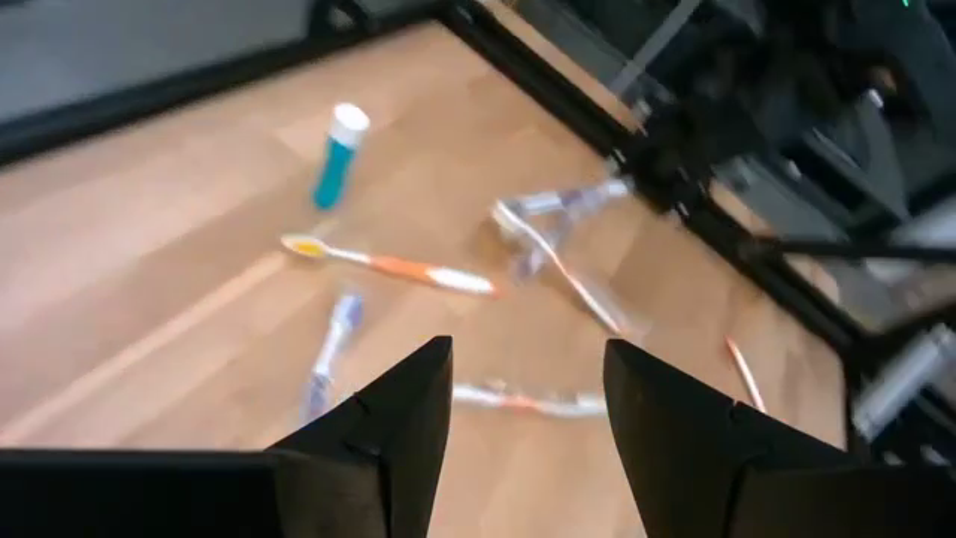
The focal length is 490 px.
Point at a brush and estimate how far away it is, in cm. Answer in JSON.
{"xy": [306, 245], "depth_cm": 37.5}
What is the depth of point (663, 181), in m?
0.64
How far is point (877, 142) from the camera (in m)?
1.08
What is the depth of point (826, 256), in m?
0.59
